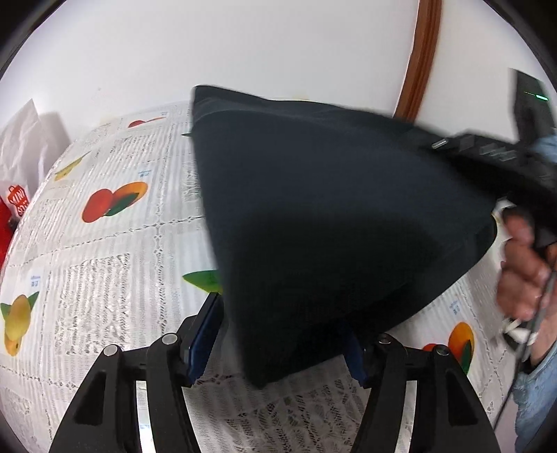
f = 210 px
[INFO] table in frame: yes
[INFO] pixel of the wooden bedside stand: not in view
[INFO] point x=113, y=186 camera distance: 19 cm
[INFO] nearest to cam (point x=184, y=196|point x=168, y=260): point x=168, y=260
